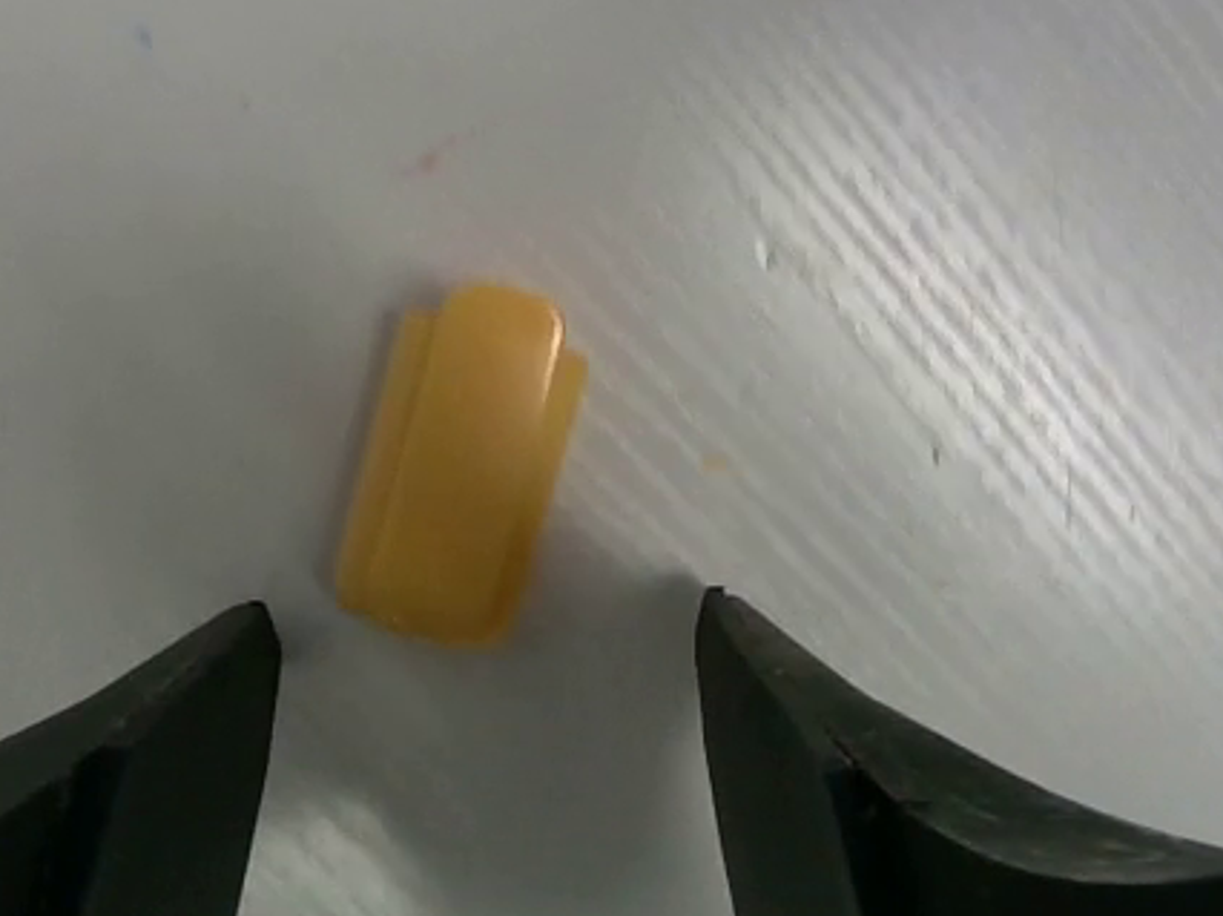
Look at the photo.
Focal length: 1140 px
Operator: Before I do anything, I need to know how wide the orange highlighter at x=483, y=377 is.
A: 125 mm B: 41 mm C: 71 mm D: 23 mm
Robot: D: 23 mm
Operator: Tell me the actual length of the orange highlighter at x=483, y=377.
A: 89 mm B: 44 mm
Robot: B: 44 mm
Operator: I'd like the distance from the camera to the orange highlighter at x=483, y=377.
A: 41 mm B: 136 mm C: 75 mm
Robot: B: 136 mm
